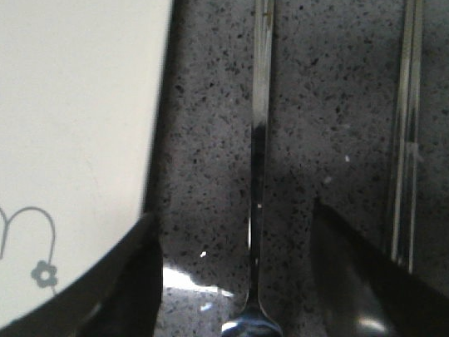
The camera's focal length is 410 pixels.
> How far ahead of the fingertips is the spoon at x=252, y=324, measured along the gripper's pointing direction? (in centimeters) Tell me briefly.
2.9 cm more.
> In the image from the wrist camera, what shift lines the gripper up on the spoon at x=252, y=324? (in centimeters) Answer in a sentence.
Jog 0.6 cm to the right and 6.1 cm down.
